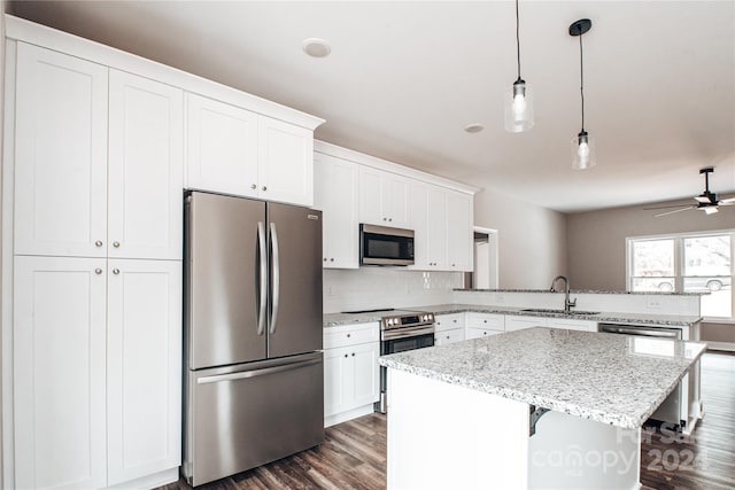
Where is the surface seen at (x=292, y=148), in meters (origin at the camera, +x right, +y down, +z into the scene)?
(-0.54, -0.69, 2.82)

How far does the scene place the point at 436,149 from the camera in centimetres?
427

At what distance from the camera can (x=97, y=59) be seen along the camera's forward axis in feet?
6.68

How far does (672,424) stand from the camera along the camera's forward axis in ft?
10.1

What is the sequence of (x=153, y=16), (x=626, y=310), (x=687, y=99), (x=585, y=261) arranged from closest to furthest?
1. (x=153, y=16)
2. (x=687, y=99)
3. (x=626, y=310)
4. (x=585, y=261)

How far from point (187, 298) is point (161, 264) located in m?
0.24

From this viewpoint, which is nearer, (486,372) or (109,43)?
(486,372)

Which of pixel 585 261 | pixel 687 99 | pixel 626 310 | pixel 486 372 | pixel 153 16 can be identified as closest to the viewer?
pixel 486 372

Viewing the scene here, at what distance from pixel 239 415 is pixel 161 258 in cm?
102

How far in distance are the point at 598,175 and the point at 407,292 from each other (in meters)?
3.12

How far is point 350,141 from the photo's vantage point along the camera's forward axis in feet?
13.3

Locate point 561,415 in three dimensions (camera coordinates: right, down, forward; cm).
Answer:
(76, 67, 154)

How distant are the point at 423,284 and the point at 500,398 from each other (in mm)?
3618

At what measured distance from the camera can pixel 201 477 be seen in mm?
2199

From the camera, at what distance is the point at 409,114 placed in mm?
3320

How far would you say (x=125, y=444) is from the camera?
2.07m

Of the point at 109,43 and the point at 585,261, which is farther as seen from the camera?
the point at 585,261

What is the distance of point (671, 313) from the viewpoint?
3.64 metres

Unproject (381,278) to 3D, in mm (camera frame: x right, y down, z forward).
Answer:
(158, 367, 4355)

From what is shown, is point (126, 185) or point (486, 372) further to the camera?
point (126, 185)

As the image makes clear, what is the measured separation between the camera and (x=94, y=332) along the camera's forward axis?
199 cm

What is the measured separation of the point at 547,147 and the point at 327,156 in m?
2.36

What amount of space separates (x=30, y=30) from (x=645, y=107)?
13.2 ft
